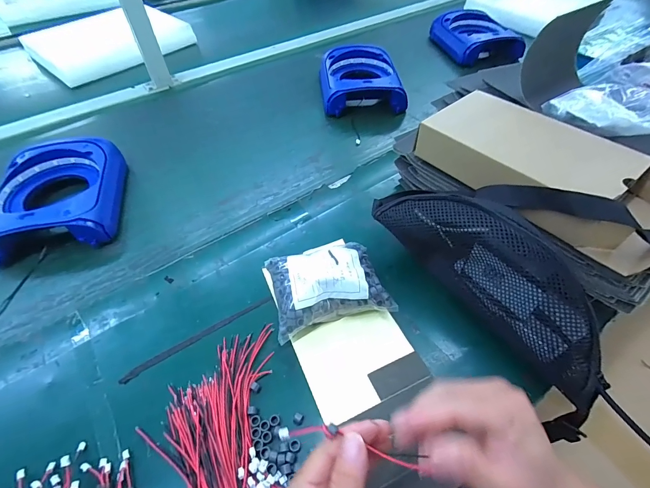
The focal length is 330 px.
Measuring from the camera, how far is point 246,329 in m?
0.39

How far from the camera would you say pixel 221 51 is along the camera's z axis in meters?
1.24

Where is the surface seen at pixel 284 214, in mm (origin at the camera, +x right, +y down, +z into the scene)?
(-62, -46, 512)

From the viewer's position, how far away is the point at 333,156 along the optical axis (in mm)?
610

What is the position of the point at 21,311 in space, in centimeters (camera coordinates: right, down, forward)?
(-38.4, 8.6, 42.0)

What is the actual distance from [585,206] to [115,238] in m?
0.59

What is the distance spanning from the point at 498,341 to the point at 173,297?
15.33 inches

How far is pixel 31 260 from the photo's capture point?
0.47 meters

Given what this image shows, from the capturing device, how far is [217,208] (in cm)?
53.9

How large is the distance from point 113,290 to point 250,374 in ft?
0.74

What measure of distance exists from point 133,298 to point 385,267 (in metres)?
0.33

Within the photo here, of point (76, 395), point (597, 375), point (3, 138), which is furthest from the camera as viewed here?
point (3, 138)

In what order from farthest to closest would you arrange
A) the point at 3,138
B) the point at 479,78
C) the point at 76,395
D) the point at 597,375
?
1. the point at 3,138
2. the point at 479,78
3. the point at 76,395
4. the point at 597,375

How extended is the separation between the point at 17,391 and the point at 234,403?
238mm

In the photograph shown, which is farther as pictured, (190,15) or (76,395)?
(190,15)

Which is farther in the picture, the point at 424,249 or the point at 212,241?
the point at 212,241

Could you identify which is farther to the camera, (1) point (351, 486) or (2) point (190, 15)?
(2) point (190, 15)

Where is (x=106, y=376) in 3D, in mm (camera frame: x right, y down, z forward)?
(-239, 145, 363)

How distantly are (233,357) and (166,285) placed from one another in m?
0.14

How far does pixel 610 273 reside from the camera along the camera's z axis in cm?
35.4

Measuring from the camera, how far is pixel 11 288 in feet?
1.45

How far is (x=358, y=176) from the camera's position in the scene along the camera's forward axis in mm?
562

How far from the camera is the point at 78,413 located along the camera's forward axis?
0.34m
